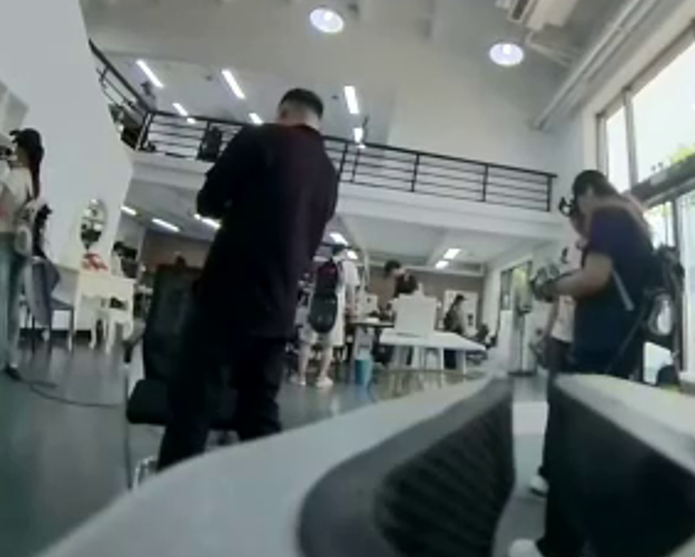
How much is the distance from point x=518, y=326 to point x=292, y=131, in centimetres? approx 540.9 cm
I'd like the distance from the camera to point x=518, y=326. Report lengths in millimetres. Its depth is about 5681 mm.
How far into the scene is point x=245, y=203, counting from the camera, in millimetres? About 1266 mm.
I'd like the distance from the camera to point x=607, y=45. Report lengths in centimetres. The camera is 325.4 cm from point x=607, y=45.
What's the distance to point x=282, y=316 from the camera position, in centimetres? Roughly 134.3 cm from the viewpoint.
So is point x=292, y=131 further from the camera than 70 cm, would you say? Yes.
